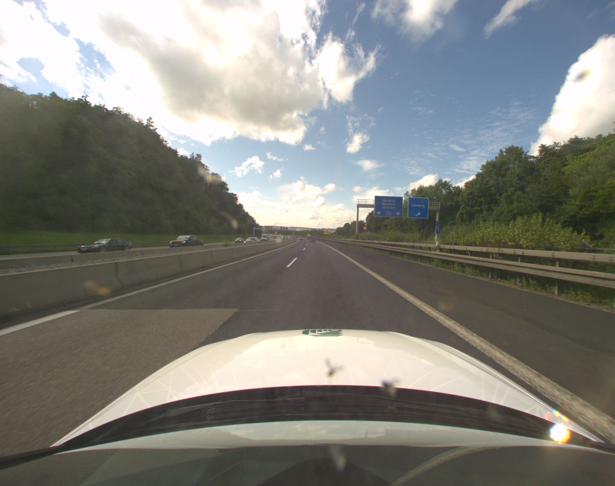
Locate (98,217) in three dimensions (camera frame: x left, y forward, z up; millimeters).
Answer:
(43517, 53501, 5293)

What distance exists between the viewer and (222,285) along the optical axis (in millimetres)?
8072

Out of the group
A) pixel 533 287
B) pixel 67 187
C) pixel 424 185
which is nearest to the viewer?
pixel 533 287

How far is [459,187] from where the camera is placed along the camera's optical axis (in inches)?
2141

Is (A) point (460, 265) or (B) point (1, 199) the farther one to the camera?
(B) point (1, 199)

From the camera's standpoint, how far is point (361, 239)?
35.6m

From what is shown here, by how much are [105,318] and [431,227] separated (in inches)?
2399

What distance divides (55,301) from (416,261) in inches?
629

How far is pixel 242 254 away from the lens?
2069cm

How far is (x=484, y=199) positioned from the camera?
3666 cm

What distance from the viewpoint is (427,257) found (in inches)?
600

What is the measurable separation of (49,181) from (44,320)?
56.4 meters

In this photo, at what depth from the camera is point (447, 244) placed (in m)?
12.5

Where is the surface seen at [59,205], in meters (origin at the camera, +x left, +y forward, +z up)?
(41.10, 42.87, 6.19)

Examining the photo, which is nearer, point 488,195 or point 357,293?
point 357,293

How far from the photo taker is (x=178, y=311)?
17.6 ft

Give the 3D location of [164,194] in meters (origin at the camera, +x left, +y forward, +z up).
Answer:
(45.55, 80.70, 15.32)

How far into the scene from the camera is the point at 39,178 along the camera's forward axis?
41732 millimetres

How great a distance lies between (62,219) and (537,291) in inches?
2380

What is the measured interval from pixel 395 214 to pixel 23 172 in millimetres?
67210

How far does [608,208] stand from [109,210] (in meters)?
76.0

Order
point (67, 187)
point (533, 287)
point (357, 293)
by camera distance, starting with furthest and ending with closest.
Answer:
1. point (67, 187)
2. point (533, 287)
3. point (357, 293)
